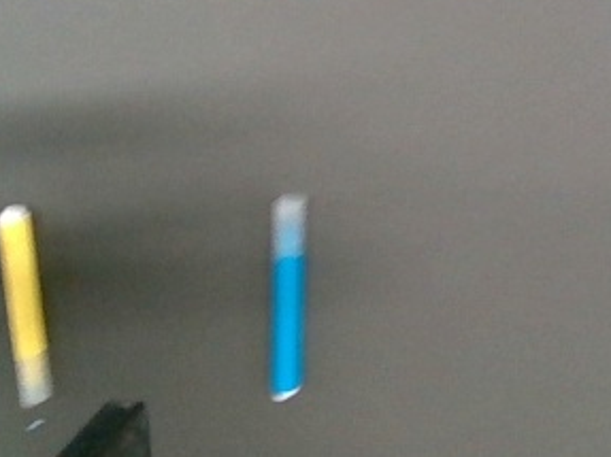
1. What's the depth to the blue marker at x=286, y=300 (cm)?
Around 50.8 cm.
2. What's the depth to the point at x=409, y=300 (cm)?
Around 50.1 cm.
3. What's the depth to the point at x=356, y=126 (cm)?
Around 46.2 cm.
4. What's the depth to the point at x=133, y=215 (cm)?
Around 50.7 cm.
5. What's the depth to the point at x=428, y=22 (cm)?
Around 43.1 cm.
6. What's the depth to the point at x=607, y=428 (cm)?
Around 51.6 cm.
